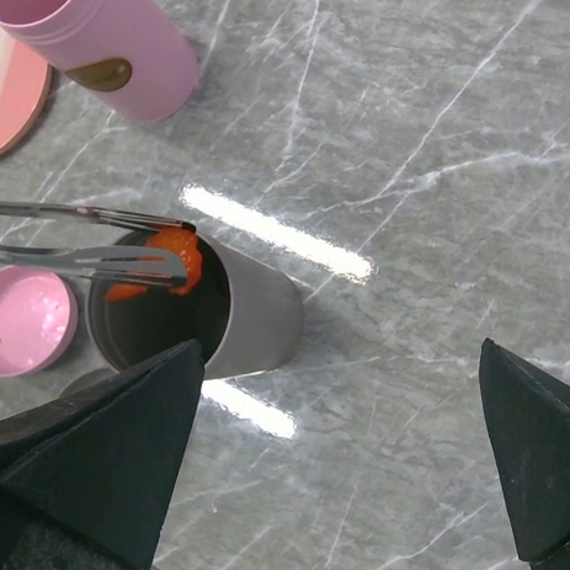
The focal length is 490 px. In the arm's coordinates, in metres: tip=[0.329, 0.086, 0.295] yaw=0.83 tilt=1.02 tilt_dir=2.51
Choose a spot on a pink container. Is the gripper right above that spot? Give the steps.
Pink container: at (120, 48)
Going straight down, the gripper lands at: (410, 356)
Offset right in the image: about -0.229 m
Offset up in the image: about 0.253 m
Image right, in the arm's axes = (cos(yaw), sin(yaw)) = (cos(0.83), sin(0.83)) = (0.675, 0.738)
Image up, in the arm's axes = (-sin(yaw), cos(yaw)) = (-0.738, 0.675)
Move = offset right * image right + offset up * image up = -0.229 * (0.675, 0.738) + 0.253 * (-0.738, 0.675) = (-0.341, 0.002) m
Target = tip + move = (0.329, 0.086) + (-0.341, 0.002) = (-0.012, 0.088) m
Distance to move = sqrt((-0.341)^2 + 0.002^2) = 0.341 m
Lined up (within 0.02 m)? 0.341 >= 0.02, so no
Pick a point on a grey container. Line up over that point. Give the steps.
Grey container: at (243, 308)
Going straight down, the gripper lands at: (410, 356)
Offset right in the image: about -0.098 m
Offset up in the image: about 0.030 m
Image right, in the arm's axes = (cos(yaw), sin(yaw)) = (cos(0.83), sin(0.83)) = (0.675, 0.738)
Image up, in the arm's axes = (-sin(yaw), cos(yaw)) = (-0.738, 0.675)
Move = offset right * image right + offset up * image up = -0.098 * (0.675, 0.738) + 0.030 * (-0.738, 0.675) = (-0.088, -0.052) m
Target = tip + move = (0.329, 0.086) + (-0.088, -0.052) = (0.241, 0.034) m
Distance to move = sqrt((-0.088)^2 + (-0.052)^2) = 0.102 m
Already lined up (within 0.02 m)? 0.102 >= 0.02, so no
